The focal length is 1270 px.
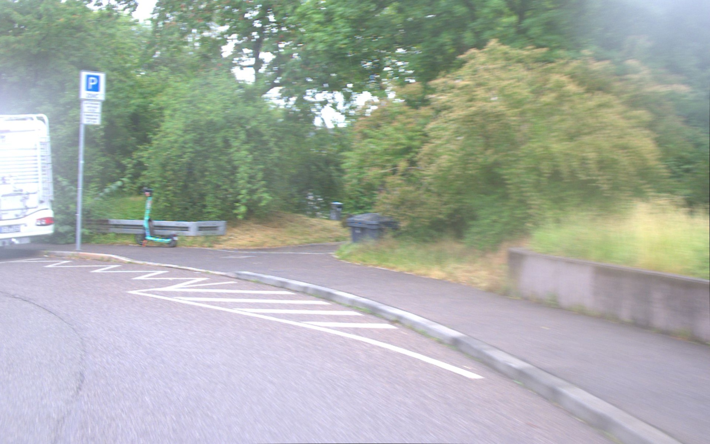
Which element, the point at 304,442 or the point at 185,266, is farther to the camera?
the point at 185,266

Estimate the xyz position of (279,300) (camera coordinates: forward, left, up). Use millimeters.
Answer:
(16982, 983, -1100)

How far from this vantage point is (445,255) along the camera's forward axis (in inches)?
764

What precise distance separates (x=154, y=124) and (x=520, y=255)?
18.0m

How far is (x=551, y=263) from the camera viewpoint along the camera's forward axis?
14.7 m

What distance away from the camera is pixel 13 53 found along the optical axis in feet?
99.7

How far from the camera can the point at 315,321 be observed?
1460 centimetres

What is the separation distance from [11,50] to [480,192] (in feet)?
58.5

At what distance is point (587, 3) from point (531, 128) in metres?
9.17

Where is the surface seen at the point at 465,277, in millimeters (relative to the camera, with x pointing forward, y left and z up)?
(17833, -1583, -837)

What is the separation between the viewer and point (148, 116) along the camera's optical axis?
1356 inches

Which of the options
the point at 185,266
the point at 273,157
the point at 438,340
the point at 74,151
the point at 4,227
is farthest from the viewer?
the point at 74,151

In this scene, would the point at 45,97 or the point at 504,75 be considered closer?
the point at 504,75

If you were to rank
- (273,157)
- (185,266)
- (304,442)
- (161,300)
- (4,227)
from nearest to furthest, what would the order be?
(304,442) < (161,300) < (185,266) < (4,227) < (273,157)

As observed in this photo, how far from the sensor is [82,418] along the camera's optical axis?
885 centimetres

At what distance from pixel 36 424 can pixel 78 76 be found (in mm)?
23876

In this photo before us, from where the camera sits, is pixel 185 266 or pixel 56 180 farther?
pixel 56 180

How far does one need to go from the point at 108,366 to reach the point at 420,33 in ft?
49.5

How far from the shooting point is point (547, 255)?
1527 cm

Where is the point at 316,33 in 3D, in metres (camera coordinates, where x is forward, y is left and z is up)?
(25.38, 0.72, 3.66)

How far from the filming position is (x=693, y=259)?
39.7ft

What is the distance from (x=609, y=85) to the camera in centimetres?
1949

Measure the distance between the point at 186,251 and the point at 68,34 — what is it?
860 centimetres
